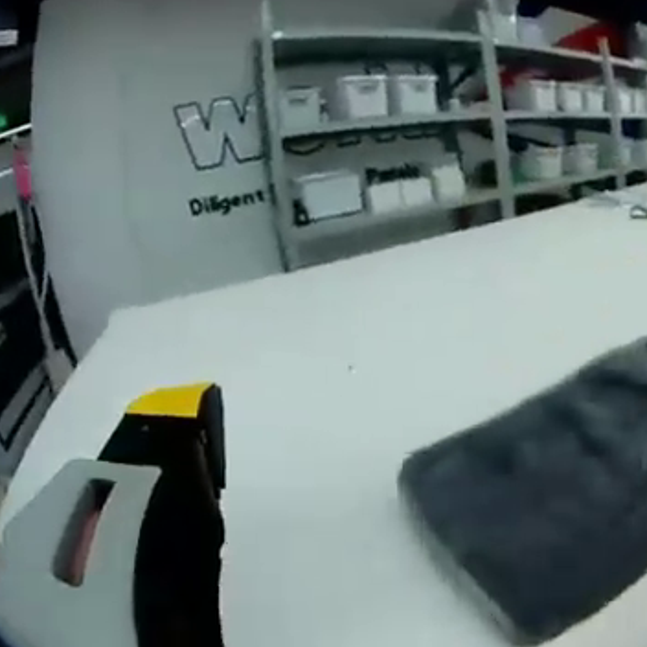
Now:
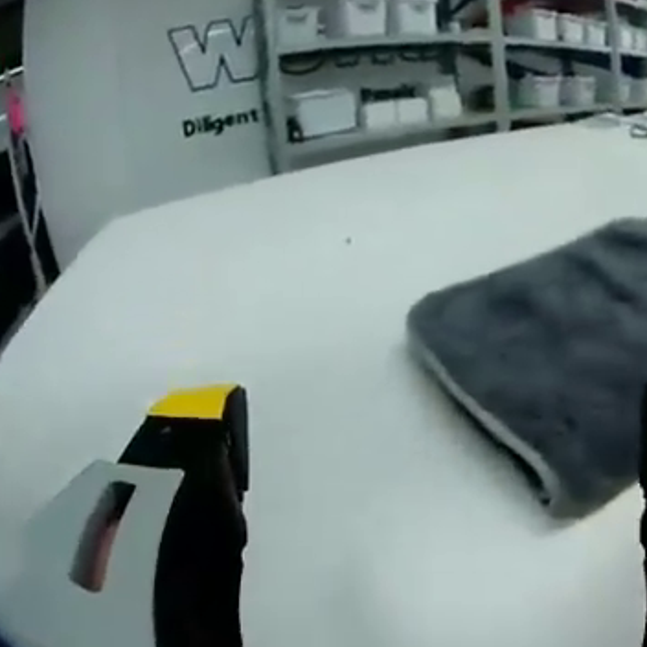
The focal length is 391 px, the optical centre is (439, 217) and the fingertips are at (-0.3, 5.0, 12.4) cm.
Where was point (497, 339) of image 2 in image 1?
[479, 500]
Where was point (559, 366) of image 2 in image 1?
[536, 528]
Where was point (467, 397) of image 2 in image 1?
[454, 562]
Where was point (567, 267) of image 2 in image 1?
[546, 418]
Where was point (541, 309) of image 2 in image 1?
[520, 467]
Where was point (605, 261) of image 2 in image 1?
[585, 410]
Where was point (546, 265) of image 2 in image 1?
[528, 416]
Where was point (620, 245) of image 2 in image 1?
[602, 385]
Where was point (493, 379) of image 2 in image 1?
[476, 543]
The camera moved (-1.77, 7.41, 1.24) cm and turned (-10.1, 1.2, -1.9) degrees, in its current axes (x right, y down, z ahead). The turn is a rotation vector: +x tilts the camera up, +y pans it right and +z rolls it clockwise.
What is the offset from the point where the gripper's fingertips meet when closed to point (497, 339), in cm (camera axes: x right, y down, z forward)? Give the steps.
Same point in image 1: (479, 500)
Lens distortion: too large to triangulate
Depth ≈ 22.2 cm
Right of the camera ≈ 3.4 cm
Down from the camera ≈ 7.2 cm
From the fingertips = (right, down, depth) − fingertips = (3.4, 7.2, 22.2) − (-0.3, 5.0, 12.4) = (3.7, 2.2, 9.8) cm
Would the fingertips close on that exact spot? no
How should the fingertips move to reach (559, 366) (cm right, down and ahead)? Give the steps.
Same point in image 1: (536, 528)
Lens distortion: too large to triangulate
Depth ≈ 19.1 cm
Right of the camera ≈ 6.5 cm
Down from the camera ≈ 8.0 cm
From the fingertips = (right, down, depth) − fingertips = (6.5, 8.0, 19.1) − (-0.3, 5.0, 12.4) = (6.8, 3.0, 6.7) cm
Would the fingertips close on that exact spot? no
